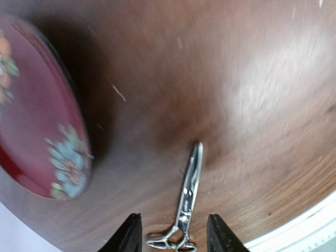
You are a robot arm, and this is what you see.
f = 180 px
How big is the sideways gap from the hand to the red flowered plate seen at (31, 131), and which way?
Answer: left: 0.112 m
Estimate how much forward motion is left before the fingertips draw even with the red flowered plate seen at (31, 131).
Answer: 0.036 m
